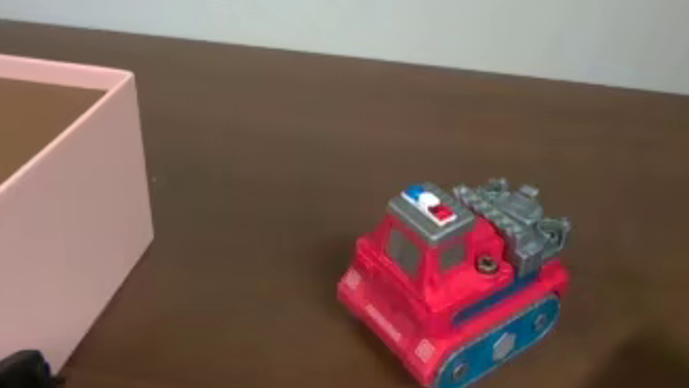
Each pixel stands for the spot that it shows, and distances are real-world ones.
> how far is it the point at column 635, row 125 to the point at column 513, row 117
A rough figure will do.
approx. 0.10 m
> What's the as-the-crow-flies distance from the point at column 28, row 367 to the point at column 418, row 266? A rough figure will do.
approx. 0.20 m
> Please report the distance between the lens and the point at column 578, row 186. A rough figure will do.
approx. 0.45 m
